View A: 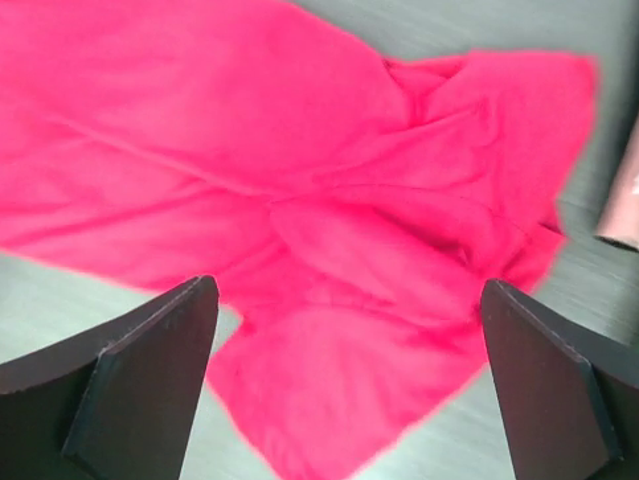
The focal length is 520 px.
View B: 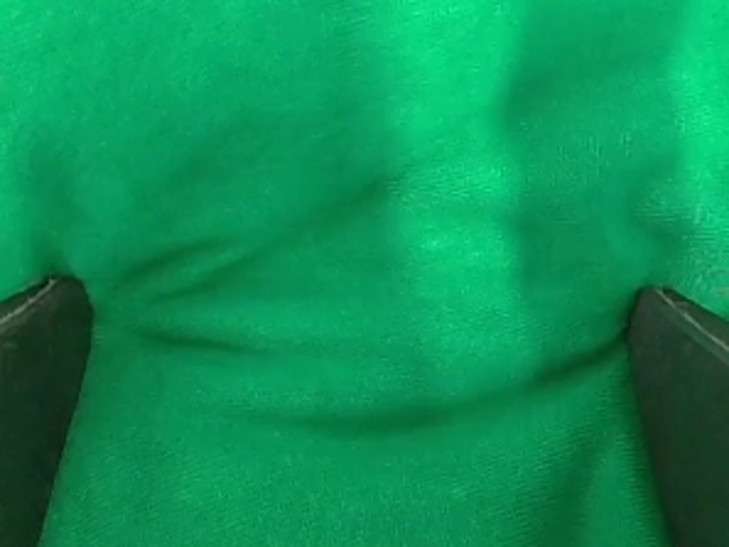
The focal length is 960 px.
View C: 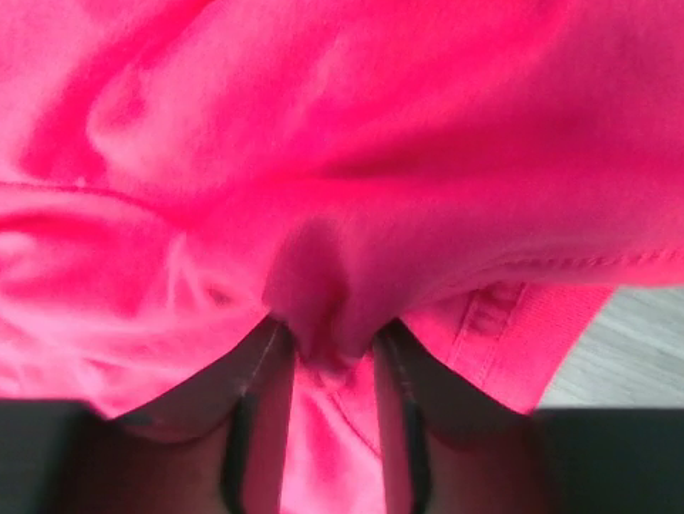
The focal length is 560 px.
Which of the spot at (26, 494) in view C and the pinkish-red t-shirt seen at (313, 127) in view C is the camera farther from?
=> pinkish-red t-shirt seen at (313, 127) in view C
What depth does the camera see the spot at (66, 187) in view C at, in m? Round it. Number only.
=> 0.15
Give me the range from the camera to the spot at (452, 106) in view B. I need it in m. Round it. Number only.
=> 0.13
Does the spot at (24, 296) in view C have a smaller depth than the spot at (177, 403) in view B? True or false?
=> false
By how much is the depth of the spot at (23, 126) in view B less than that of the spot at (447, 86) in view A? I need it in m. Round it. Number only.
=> 0.26
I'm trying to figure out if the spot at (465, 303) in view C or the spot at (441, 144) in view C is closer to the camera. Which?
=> spot at (441, 144) in view C
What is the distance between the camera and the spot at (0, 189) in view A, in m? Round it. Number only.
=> 0.44
